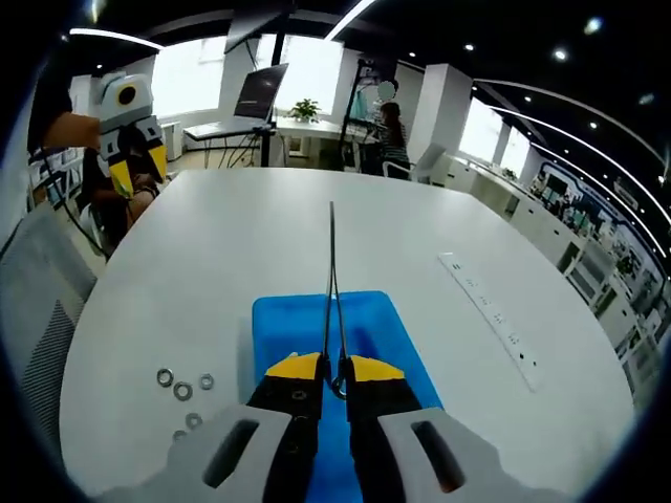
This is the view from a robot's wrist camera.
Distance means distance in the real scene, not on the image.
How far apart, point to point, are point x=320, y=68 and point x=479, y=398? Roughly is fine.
The estimated distance from point x=479, y=398 to point x=320, y=68 is 4.6 metres.

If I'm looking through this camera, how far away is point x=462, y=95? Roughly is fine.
The camera is separated from point x=462, y=95 by 2.8 metres.

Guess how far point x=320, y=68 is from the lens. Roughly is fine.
The camera depth at point x=320, y=68 is 3.0 metres.

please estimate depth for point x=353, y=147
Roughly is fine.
The estimated depth of point x=353, y=147 from the camera is 2.1 metres.

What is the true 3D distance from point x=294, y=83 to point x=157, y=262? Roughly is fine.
From point x=294, y=83 to point x=157, y=262 it is 4.2 metres.

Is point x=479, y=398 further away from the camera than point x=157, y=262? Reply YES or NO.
NO

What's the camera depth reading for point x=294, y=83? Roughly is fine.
Looking through the camera, point x=294, y=83 is about 3.0 metres away.

